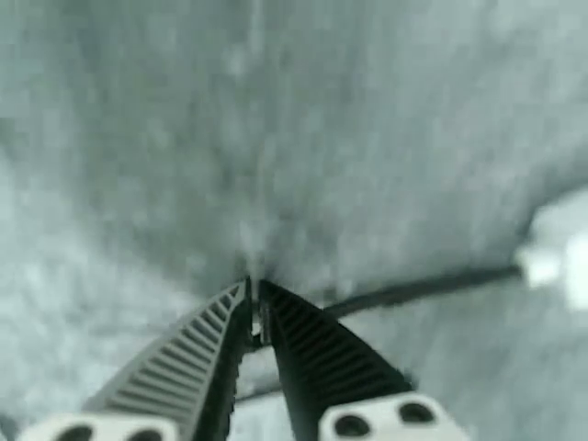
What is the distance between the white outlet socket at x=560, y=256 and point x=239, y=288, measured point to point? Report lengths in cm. about 10.3 centimetres
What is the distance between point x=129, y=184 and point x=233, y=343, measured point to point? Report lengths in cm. about 5.5 centimetres
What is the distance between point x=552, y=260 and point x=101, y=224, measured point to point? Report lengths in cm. about 14.4 centimetres
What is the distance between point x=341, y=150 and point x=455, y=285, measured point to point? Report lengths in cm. about 6.9 centimetres
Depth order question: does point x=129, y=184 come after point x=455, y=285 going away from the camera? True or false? false
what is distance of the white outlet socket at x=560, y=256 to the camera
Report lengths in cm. about 13.4 centimetres
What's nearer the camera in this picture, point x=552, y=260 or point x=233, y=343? point x=233, y=343
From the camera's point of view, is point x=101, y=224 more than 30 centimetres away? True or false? false
